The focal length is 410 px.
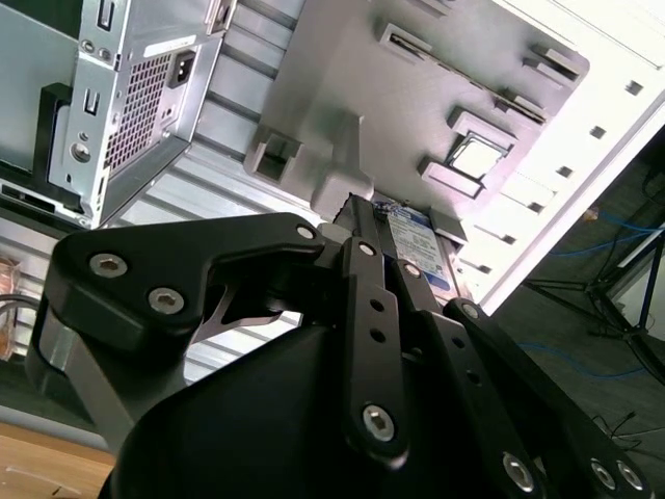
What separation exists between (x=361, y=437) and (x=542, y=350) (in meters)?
1.724

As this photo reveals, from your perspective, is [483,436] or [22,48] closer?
[483,436]

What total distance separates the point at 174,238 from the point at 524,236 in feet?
1.261

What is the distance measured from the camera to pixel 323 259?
0.118m

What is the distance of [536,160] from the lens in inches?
14.22

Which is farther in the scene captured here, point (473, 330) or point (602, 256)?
point (602, 256)

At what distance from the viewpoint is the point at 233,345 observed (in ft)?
1.616

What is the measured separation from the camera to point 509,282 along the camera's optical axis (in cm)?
43.0

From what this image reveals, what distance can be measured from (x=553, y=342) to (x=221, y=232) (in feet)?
5.567

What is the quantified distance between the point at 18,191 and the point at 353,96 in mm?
237

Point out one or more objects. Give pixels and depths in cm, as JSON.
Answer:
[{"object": "disk label", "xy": [425, 237], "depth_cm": 33.8}]

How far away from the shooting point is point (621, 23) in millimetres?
303

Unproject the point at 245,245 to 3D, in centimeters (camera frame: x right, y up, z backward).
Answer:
(-2.0, 0.0, -9.8)

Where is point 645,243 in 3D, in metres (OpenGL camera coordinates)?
(0.818, 0.009, -1.058)

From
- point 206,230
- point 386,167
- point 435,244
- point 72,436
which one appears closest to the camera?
point 206,230

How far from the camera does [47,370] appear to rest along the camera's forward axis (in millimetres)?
80

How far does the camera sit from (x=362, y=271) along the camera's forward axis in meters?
0.109

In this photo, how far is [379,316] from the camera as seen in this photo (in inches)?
3.57
